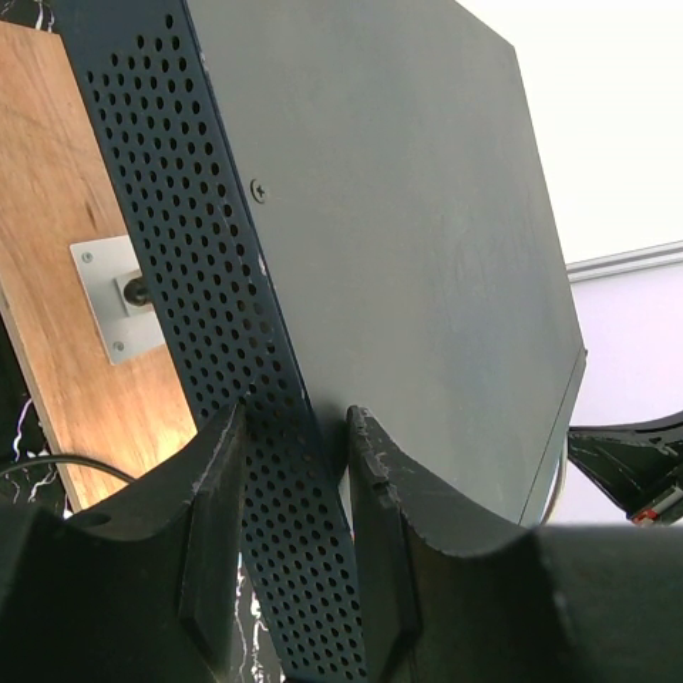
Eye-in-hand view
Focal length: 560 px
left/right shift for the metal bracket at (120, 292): 15.4cm to the left
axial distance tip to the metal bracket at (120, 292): 24.9cm
